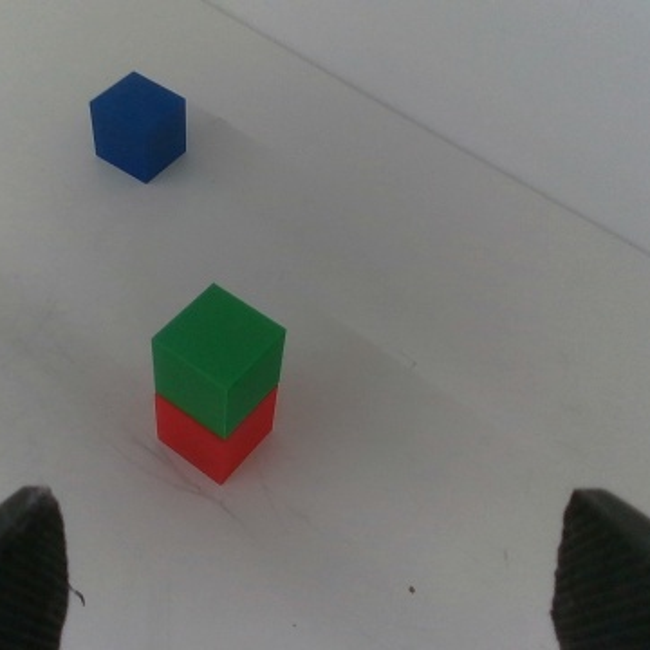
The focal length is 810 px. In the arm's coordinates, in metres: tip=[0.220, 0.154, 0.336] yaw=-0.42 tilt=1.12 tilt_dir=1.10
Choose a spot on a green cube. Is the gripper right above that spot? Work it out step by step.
Green cube: at (219, 349)
Spot straight below the gripper: below the image
Offset right in the image ≈ -0.015 m
Offset up in the image ≈ 0.213 m
Image right, in the arm's axes = (cos(yaw), sin(yaw)) = (cos(-0.42), sin(-0.42)) = (0.913, -0.408)
Image up, in the arm's axes = (-sin(yaw), cos(yaw)) = (0.408, 0.913)
Move = offset right * image right + offset up * image up = -0.015 * (0.913, -0.408) + 0.213 * (0.408, 0.913) = (0.073, 0.201) m
Target = tip + move = (0.220, 0.154) + (0.073, 0.201) = (0.293, 0.355) m
Distance to move = sqrt(0.073^2 + 0.201^2) = 0.214 m
Lined up (within 0.02 m)? 0.214 >= 0.02, so no
